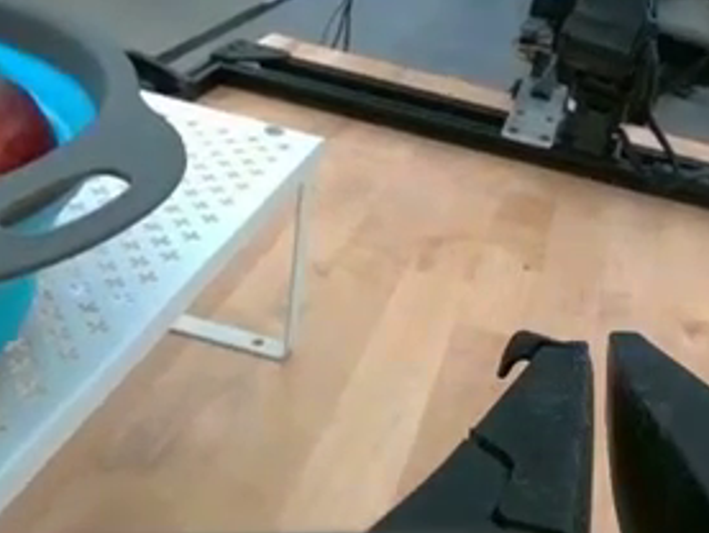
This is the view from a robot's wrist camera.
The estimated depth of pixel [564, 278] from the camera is 61 centimeters.
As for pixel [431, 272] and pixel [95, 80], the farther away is pixel [431, 272].
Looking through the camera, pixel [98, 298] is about 30 centimeters away.
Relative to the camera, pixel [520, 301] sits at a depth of 57 centimeters.
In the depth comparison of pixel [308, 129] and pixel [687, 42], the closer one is pixel [308, 129].
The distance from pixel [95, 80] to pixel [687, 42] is 94 centimeters.
